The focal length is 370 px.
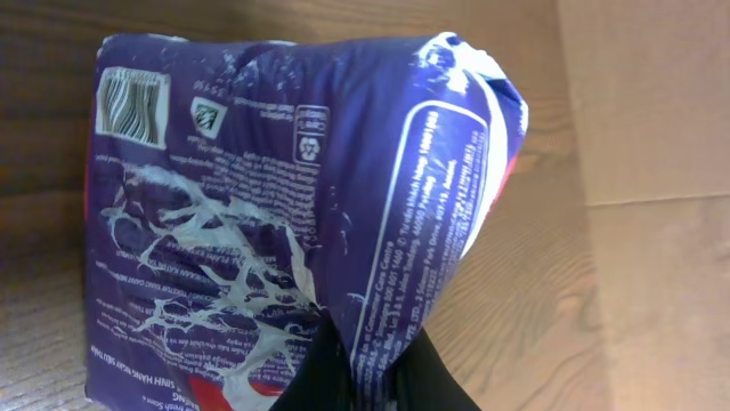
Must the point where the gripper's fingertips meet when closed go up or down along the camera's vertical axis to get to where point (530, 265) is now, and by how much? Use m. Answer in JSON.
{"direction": "down", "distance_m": 0.032}

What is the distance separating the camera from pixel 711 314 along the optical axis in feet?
1.679

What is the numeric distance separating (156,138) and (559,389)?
47.8cm

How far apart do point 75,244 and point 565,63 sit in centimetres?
62.0

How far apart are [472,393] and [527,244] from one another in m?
0.172

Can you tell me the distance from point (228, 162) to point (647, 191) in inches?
24.12

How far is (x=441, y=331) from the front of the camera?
0.280 meters

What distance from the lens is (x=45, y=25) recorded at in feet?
0.448

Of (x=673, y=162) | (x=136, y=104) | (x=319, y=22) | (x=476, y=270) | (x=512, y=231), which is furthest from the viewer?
(x=673, y=162)

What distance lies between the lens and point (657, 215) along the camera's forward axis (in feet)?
1.709

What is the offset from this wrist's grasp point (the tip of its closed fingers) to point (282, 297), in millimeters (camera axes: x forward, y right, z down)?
(8, -22, -9)

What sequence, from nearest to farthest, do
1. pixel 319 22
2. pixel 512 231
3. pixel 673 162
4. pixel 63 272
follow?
pixel 63 272 → pixel 319 22 → pixel 512 231 → pixel 673 162

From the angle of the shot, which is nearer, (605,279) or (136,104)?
(136,104)

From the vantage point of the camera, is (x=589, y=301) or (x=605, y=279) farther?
(x=605, y=279)

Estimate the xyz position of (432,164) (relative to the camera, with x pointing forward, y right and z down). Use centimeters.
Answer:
(6.5, 1.2, -0.7)

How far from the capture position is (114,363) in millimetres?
126

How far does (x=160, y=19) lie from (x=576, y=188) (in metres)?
0.545

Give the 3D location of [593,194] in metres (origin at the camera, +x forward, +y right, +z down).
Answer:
(0.559, 0.353, -0.014)

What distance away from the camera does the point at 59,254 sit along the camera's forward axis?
0.435ft

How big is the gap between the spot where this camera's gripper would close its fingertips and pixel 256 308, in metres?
0.032

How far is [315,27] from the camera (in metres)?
0.226

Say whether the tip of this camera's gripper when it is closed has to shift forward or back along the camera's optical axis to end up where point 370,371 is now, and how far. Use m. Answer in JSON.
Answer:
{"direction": "back", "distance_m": 0.026}

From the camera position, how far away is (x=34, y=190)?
13.0 cm

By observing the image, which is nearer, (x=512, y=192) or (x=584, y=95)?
(x=512, y=192)

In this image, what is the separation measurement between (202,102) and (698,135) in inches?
24.28

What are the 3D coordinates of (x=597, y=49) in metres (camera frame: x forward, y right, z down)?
(0.522, 0.335, -0.220)

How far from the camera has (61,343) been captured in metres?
0.130
